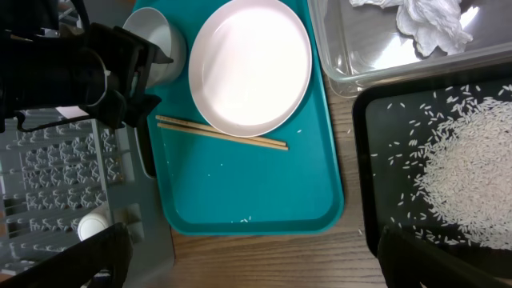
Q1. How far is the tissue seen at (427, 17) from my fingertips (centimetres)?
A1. roughly 25.0cm

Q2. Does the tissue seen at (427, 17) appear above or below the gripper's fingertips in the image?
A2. above

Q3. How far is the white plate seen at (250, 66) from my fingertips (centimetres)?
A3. roughly 30.3cm

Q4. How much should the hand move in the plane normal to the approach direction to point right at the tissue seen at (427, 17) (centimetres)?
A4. 15.2cm to the right; 7.8cm up

